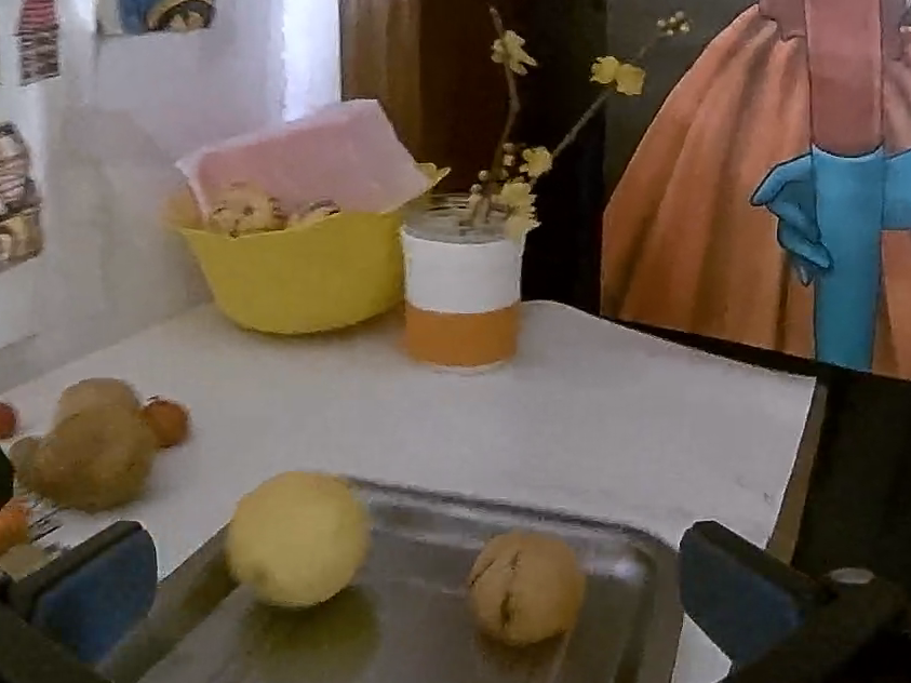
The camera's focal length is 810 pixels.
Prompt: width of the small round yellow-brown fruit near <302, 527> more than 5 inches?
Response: no

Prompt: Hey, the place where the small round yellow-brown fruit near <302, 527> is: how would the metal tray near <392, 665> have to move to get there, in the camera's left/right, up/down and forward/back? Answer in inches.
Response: 1.4 inches left; 2.0 inches up; 0.8 inches forward

